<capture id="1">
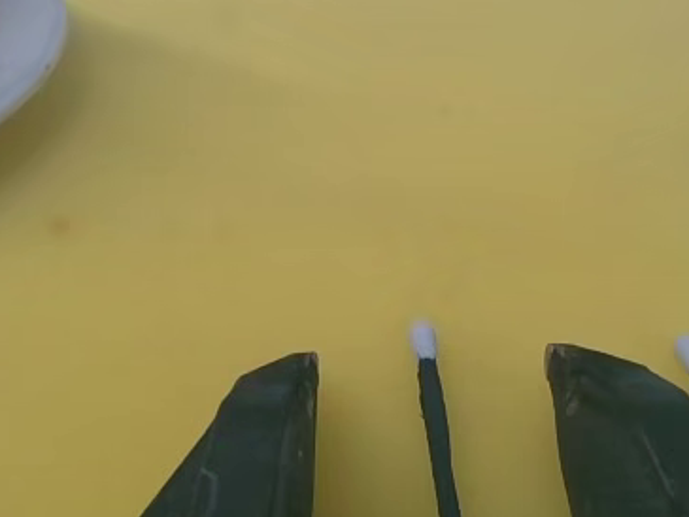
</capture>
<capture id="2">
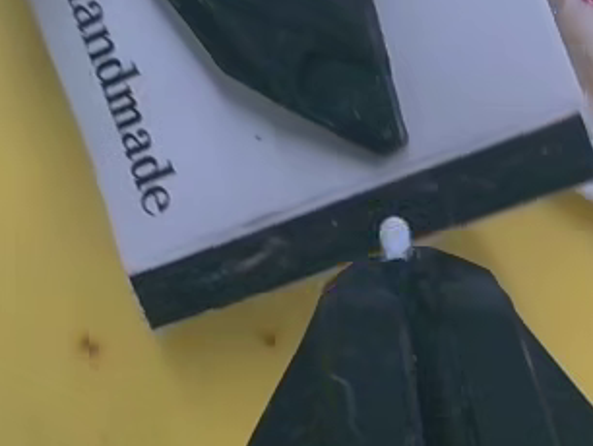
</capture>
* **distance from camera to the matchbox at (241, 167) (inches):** 5
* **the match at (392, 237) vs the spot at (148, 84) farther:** spot at (148, 84)
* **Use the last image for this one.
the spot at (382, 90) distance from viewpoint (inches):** 4
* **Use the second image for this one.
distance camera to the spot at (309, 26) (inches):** 4
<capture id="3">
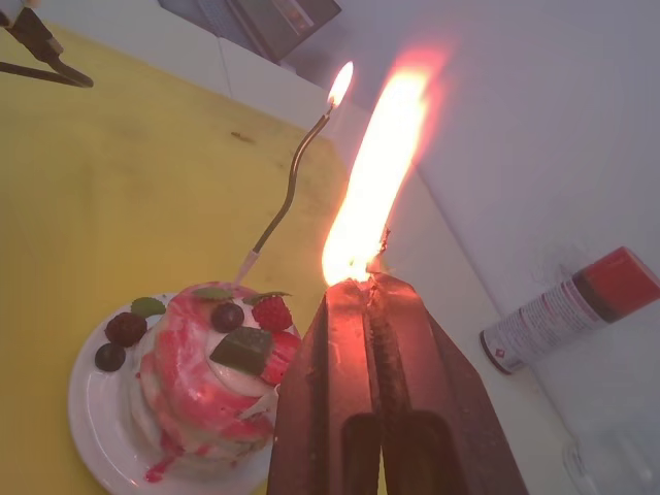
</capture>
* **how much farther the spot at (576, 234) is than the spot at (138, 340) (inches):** 16
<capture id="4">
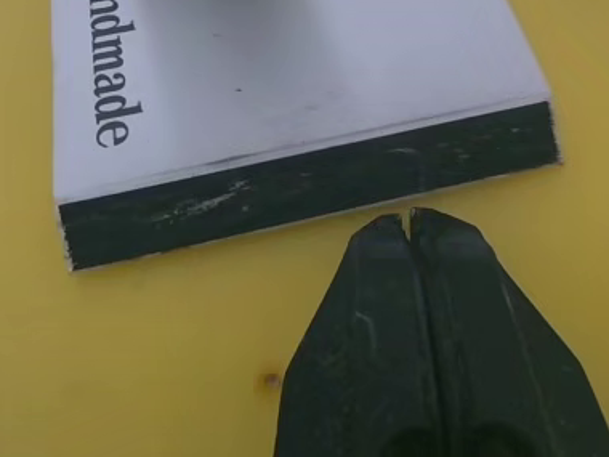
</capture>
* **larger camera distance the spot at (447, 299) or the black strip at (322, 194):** black strip at (322, 194)
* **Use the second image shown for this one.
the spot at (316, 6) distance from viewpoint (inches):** 4
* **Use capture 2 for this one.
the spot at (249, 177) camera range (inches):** 5
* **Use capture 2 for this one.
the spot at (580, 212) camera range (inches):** 7
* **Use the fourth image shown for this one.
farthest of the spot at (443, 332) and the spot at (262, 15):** spot at (262, 15)
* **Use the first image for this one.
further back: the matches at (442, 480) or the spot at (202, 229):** spot at (202, 229)
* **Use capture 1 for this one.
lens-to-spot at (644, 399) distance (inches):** 3
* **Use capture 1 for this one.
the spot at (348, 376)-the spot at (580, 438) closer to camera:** spot at (580, 438)
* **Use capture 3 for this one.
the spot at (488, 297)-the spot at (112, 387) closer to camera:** spot at (112, 387)
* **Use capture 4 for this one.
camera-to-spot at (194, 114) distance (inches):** 4
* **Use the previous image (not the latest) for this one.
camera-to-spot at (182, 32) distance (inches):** 23
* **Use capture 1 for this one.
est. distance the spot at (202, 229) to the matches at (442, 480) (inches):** 2
